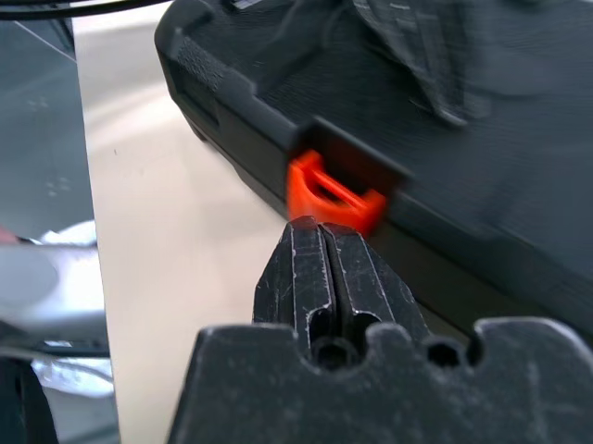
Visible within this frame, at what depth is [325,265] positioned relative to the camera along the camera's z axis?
2.83 inches

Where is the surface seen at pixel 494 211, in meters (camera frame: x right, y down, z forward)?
(0.053, -0.002, 0.094)

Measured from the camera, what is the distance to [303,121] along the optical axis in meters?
0.11

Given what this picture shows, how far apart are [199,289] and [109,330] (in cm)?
3.9

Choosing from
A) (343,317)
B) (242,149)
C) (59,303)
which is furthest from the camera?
(59,303)

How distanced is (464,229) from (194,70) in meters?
0.11

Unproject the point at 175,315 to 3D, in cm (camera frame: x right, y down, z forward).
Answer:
(-4.7, 3.9, 14.7)

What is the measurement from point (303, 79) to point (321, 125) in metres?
0.02

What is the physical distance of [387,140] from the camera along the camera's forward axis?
10.6 centimetres

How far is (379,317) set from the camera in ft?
0.20

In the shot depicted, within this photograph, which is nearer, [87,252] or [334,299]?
[334,299]

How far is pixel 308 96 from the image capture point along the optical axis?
0.12m

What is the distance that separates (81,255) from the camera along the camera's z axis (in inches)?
13.43

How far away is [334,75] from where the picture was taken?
0.12m

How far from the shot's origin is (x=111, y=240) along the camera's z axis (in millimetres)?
169

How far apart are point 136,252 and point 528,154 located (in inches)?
6.06

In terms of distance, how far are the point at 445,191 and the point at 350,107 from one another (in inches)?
1.53

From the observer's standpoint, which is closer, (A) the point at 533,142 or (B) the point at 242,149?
(A) the point at 533,142

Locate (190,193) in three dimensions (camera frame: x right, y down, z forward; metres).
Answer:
(-0.049, -0.013, 0.179)

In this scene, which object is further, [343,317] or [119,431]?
[119,431]

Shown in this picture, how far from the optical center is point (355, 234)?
0.09m

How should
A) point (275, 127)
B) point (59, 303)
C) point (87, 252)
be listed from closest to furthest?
point (275, 127)
point (59, 303)
point (87, 252)

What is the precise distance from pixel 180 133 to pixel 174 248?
0.237 ft
